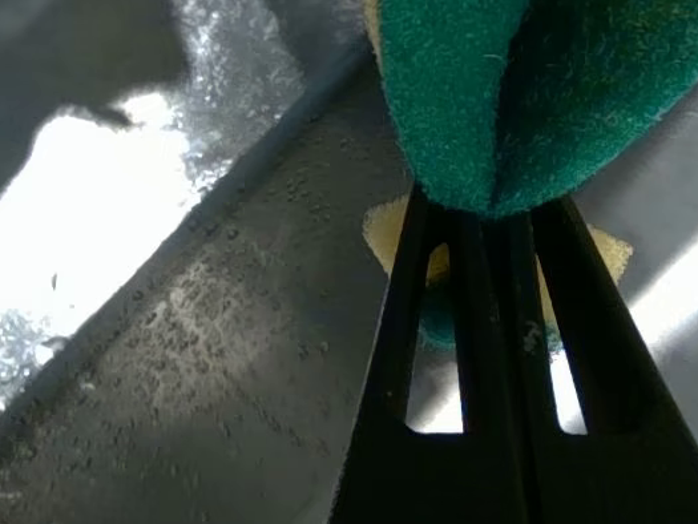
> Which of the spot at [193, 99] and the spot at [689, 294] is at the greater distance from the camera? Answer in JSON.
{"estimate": "spot at [193, 99]"}
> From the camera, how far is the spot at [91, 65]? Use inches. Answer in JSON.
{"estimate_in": 15}
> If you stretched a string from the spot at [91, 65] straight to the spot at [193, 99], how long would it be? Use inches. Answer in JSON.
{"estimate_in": 2}
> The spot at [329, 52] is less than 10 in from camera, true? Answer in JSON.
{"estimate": false}
